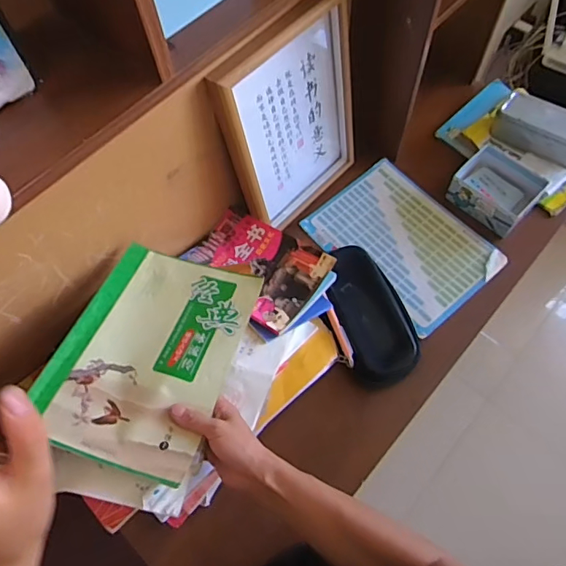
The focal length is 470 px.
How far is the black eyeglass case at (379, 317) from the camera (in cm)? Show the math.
Endpoints: (347, 246), (393, 384)
Actual span ≈ 22.5 cm
Span in the image = √((393 − 347)² + (384 − 246)²) = 145 px
Distance from the camera = focal length × actual span ÷ span in the image = 470 × 22.5 ÷ 145 = 72.9 cm
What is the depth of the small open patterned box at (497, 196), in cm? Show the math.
Endpoints: (462, 165), (530, 211)
Actual span ≈ 13.9 cm
Span in the image = √((530 − 462)² + (211 − 165)²) = 82 px
Distance from the camera = focal length × actual span ÷ span in the image = 470 × 13.9 ÷ 82 = 79.7 cm
